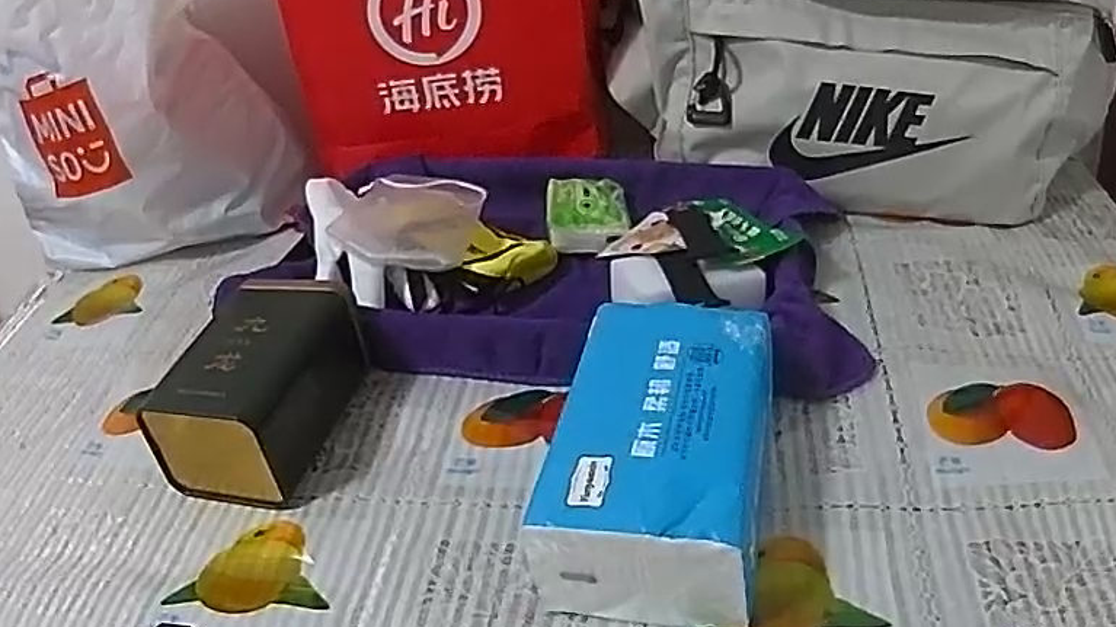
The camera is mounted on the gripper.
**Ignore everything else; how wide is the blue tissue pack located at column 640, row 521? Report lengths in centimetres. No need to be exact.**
Approximately 9 cm.

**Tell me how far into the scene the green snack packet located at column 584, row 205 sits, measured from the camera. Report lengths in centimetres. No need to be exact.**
Approximately 59 cm.

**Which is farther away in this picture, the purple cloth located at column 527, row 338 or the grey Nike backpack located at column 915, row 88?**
The grey Nike backpack.

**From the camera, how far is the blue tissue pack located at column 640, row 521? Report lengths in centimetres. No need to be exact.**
Approximately 34 cm.

